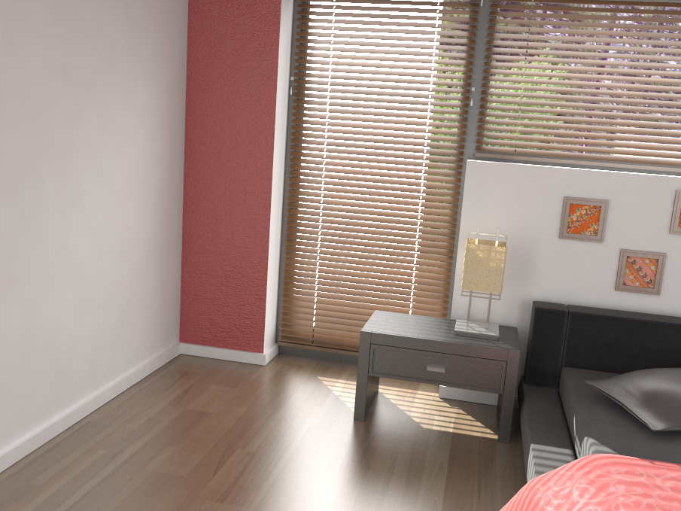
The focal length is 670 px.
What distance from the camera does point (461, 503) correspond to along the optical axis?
239 cm

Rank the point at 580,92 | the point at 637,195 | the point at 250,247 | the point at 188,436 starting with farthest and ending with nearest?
1. the point at 250,247
2. the point at 580,92
3. the point at 637,195
4. the point at 188,436

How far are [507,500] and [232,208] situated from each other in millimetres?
2027

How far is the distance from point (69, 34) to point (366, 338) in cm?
171

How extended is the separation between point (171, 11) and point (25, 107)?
1.19m

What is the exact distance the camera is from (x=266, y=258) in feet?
11.8

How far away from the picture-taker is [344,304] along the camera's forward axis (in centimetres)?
373

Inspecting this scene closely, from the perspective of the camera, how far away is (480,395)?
333 centimetres

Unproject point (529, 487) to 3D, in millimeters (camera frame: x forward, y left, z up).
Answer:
(2141, -612, -751)

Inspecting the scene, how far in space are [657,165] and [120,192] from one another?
2583 mm

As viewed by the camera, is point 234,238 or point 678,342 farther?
point 234,238

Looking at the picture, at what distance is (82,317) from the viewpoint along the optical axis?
2835mm

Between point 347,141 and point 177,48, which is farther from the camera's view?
point 347,141

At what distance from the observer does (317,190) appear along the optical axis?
365 centimetres

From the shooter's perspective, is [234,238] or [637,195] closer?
[637,195]

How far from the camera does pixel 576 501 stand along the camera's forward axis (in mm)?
1916

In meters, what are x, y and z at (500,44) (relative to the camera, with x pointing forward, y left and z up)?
(3.33, -0.80, 1.05)

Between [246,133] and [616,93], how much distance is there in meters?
1.87

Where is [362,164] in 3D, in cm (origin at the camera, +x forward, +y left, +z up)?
(360, -12, 49)

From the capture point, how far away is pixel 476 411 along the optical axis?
10.6 feet

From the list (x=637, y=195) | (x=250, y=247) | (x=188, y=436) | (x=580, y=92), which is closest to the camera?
(x=188, y=436)

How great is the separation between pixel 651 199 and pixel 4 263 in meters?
2.70

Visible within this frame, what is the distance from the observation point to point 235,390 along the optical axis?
330cm
